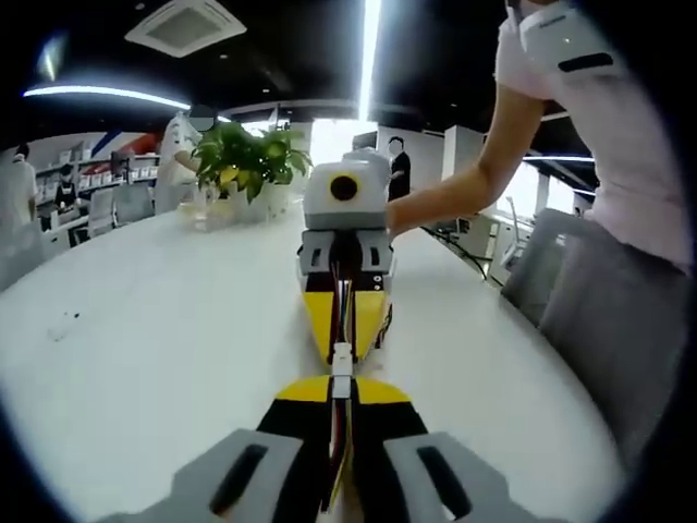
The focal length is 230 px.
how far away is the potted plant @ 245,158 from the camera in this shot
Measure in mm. 524 mm.
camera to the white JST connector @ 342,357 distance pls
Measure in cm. 12.0 cm.
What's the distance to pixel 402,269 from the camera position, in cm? 37.4 cm.
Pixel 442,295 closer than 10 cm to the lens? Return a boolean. False
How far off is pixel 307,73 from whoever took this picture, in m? 2.916 m.
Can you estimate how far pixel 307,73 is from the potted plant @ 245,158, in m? 3.996 m.
